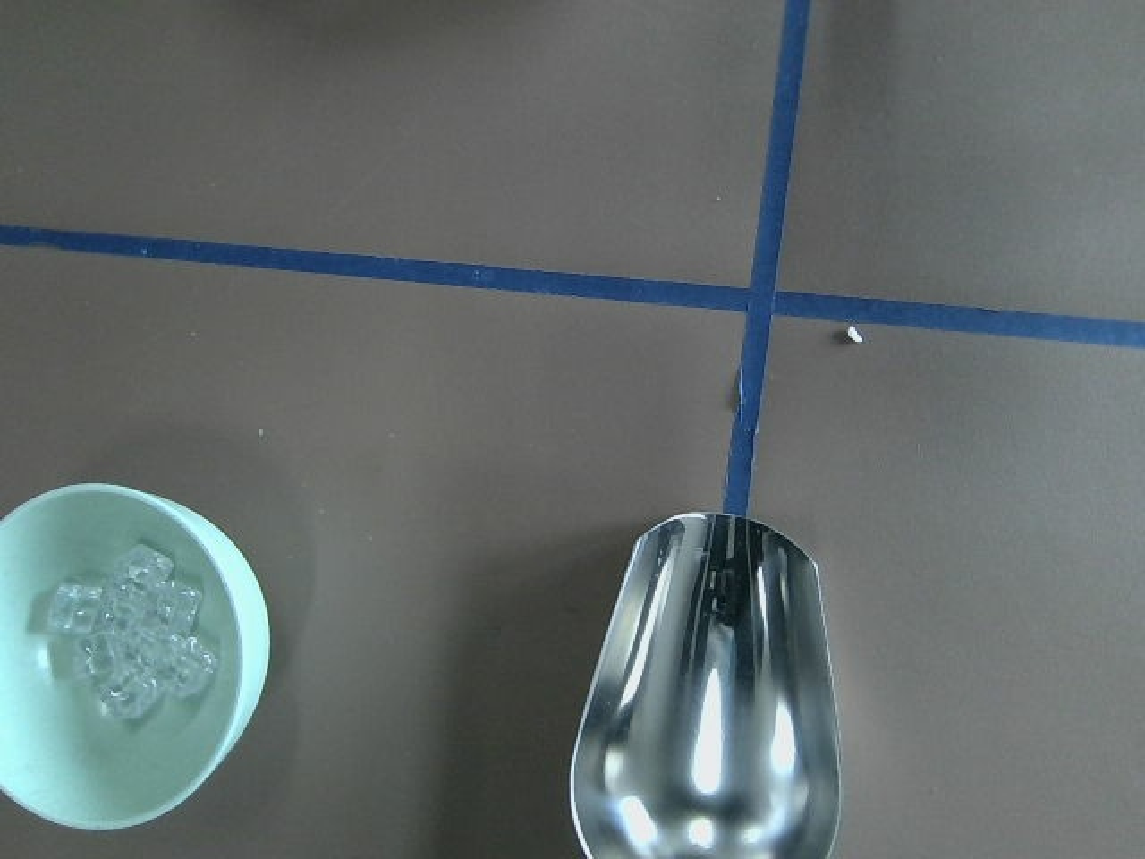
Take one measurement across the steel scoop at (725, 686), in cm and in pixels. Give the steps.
Actual size ~ 8.9 cm
Edges: (593, 686), (831, 686)
Apparent size = 831 - 593 = 238 px
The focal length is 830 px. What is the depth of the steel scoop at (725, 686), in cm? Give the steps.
Distance = focal length * actual size / apparent size = 830 * 8.9 / 238 = 31.0 cm
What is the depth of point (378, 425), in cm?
36.6
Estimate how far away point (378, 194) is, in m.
0.370
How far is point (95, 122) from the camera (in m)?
0.397
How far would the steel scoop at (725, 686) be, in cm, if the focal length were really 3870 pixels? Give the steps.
Distance = focal length * actual size / apparent size = 3870 * 8.9 / 238 = 144.7 cm
